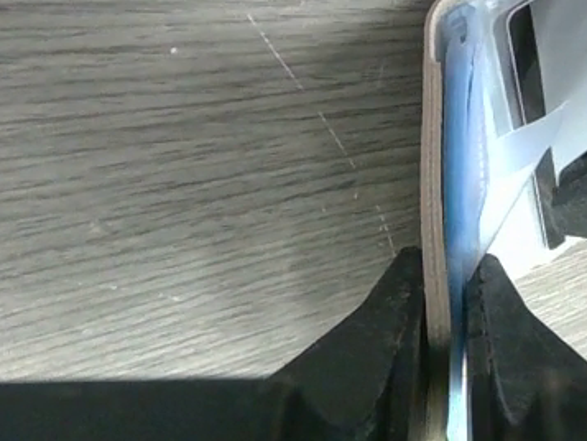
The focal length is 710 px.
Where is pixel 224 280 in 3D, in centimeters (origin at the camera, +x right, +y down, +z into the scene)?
(-1.4, 1.3, 16.4)

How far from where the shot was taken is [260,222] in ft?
0.52

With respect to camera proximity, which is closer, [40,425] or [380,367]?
[40,425]

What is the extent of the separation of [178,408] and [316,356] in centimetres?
5.5

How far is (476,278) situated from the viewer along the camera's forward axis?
12.2 centimetres

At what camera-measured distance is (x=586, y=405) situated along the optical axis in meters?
0.04

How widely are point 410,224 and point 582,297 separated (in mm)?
104

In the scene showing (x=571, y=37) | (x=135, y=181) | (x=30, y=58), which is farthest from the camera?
(x=571, y=37)

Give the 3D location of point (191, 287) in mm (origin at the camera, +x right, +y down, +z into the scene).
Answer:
(-20, 14, 161)

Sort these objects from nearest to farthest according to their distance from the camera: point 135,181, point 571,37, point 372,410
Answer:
point 372,410, point 135,181, point 571,37

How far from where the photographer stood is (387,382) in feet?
0.27

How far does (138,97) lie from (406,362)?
0.223ft

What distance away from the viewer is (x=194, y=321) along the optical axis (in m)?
0.17

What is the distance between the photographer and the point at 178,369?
17.2cm

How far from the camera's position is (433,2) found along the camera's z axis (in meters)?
0.15

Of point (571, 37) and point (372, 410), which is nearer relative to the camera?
point (372, 410)

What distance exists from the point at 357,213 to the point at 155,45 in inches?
2.56

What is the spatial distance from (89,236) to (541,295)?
0.15 m

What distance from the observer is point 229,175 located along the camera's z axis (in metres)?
0.15

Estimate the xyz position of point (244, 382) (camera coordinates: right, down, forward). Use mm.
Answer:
(-2, 9, 42)

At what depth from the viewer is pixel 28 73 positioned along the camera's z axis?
121 mm

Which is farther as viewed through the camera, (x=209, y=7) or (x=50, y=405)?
(x=209, y=7)
